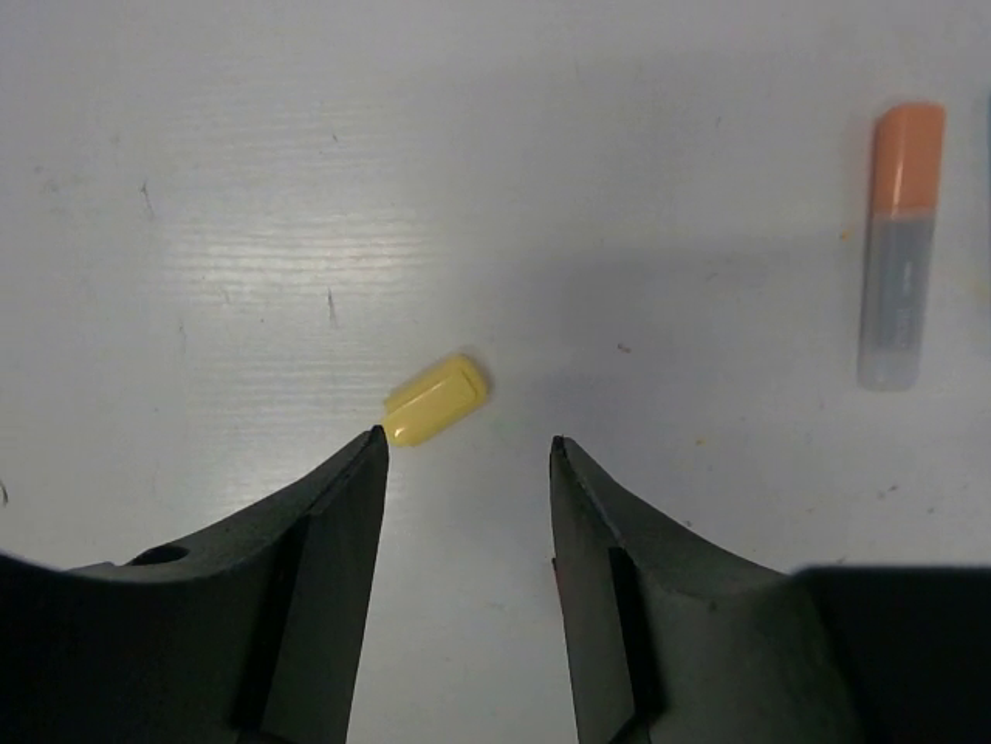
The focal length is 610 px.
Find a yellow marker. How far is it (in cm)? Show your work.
Position in the image: (449, 391)
Endpoints: (416, 377), (447, 426)
Span in the image = sqrt((447 - 416)**2 + (426 - 377)**2) = 58 px
True span ~ 2.4 cm
Distance = focal length * true span / span in the image = 610 * 2.4 / 58 = 25.2 cm
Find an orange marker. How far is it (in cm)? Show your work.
Position in the image: (909, 130)
Endpoints: (885, 390), (912, 103)
Span in the image = sqrt((912 - 885)**2 + (390 - 103)**2) = 288 px
True span ~ 11.9 cm
Distance = focal length * true span / span in the image = 610 * 11.9 / 288 = 25.2 cm
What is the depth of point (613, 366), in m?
0.266
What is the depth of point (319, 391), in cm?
26.1
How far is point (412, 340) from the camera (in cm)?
26.0
